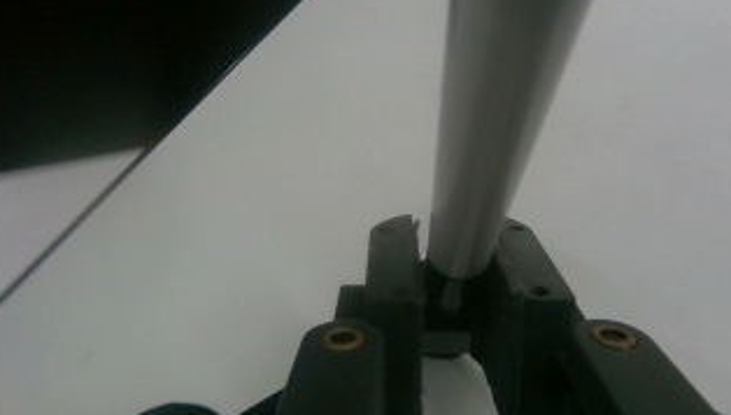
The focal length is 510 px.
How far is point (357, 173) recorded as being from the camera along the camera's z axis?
15.1cm

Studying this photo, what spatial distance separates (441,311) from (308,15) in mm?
144

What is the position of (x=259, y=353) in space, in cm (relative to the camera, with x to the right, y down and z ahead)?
(-2.8, 3.9, 13.5)

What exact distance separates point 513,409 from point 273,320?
0.259 ft

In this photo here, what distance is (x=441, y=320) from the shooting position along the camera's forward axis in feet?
0.309

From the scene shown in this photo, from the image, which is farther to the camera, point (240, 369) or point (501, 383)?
point (240, 369)

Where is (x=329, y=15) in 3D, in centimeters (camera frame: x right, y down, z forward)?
(-1.3, -7.1, 19.3)

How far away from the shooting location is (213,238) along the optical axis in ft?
0.530

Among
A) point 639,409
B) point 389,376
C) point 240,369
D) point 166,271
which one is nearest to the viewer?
point 639,409

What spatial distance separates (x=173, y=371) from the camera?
0.471 ft

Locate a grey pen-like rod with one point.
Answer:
(504, 101)

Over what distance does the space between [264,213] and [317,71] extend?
0.183 ft

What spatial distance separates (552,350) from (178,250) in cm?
12.8

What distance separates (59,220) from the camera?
350 millimetres

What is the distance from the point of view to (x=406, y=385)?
0.252 feet

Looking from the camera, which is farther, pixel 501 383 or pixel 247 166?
pixel 247 166

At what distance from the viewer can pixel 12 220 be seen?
13.62 inches

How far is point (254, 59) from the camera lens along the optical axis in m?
0.198
